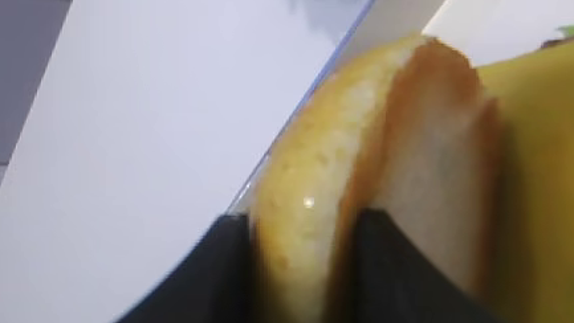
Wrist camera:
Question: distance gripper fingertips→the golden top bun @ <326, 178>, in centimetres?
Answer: 2.3 centimetres

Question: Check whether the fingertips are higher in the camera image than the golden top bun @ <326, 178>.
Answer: no

